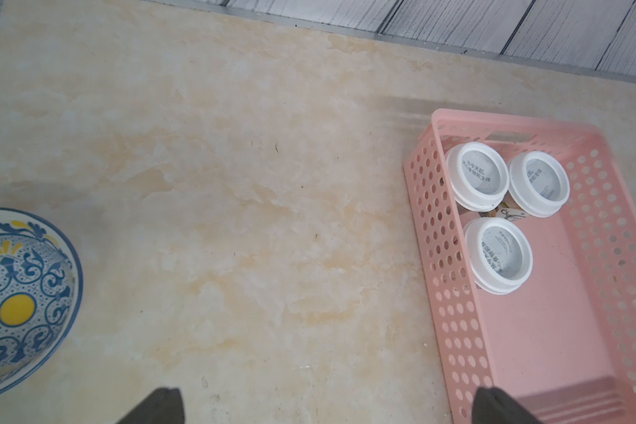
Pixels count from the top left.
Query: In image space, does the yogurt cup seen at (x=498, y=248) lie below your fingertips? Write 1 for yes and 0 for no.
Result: 0
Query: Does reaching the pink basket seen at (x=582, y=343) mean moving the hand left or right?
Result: right
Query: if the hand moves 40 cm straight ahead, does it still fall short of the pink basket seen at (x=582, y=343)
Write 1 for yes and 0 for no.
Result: 0
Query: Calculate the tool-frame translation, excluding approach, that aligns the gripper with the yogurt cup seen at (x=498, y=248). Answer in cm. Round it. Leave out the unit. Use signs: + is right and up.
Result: (18, -7)
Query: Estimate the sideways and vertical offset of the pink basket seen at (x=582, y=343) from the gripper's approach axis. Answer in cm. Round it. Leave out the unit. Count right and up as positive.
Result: (32, -21)
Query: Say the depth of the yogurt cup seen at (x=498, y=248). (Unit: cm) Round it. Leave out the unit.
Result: 30
